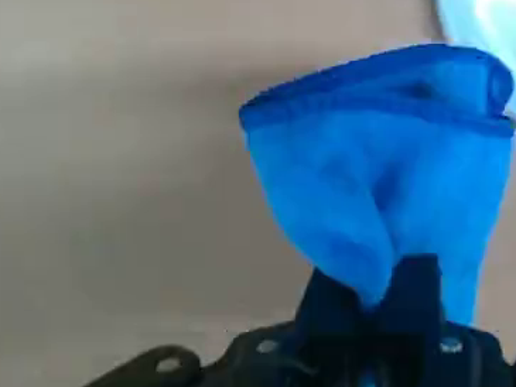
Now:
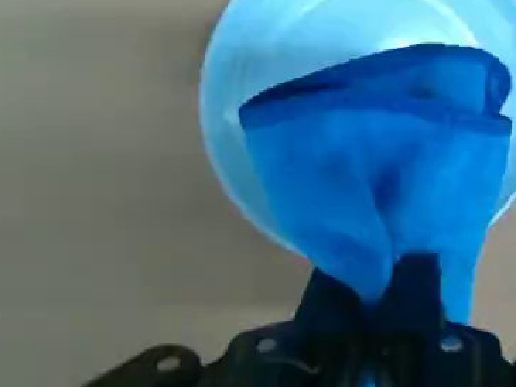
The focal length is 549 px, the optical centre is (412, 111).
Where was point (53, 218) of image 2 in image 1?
hidden
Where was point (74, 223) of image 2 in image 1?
hidden
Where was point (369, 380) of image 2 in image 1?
on the gripper
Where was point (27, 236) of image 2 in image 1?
hidden
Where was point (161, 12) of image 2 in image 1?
out of view
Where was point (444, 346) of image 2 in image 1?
on the gripper
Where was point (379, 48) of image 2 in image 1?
out of view
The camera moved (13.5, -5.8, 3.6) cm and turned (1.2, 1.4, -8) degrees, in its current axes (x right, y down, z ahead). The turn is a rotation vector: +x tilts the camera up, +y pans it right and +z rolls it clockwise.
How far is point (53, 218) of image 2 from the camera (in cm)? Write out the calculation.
Same point in image 1: hidden, so can't triangulate
Depth by eye ≈ 32.2 cm
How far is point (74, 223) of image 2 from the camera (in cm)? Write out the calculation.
Same point in image 1: hidden, so can't triangulate
Depth by eye ≈ 32.4 cm
